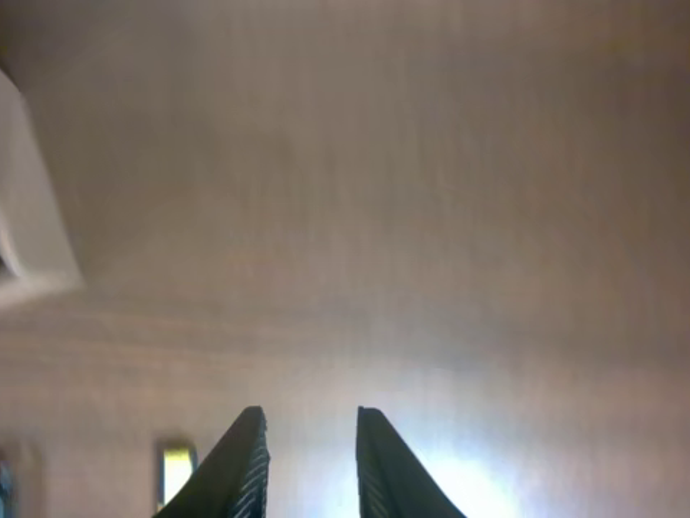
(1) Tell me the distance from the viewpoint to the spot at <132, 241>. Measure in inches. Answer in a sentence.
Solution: The spot at <132, 241> sits 12.1 inches from the camera.
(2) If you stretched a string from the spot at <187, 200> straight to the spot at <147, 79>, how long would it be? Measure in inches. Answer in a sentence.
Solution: The actual distance between the spot at <187, 200> and the spot at <147, 79> is close to 3.6 inches.
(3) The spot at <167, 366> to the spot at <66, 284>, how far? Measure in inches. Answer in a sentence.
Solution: As the crow flies, the spot at <167, 366> to the spot at <66, 284> is 3.3 inches.
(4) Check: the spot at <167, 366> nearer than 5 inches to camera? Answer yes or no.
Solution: No
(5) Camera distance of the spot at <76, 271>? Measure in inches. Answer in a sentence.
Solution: In camera coordinates, the spot at <76, 271> has a depth of 11.6 inches.
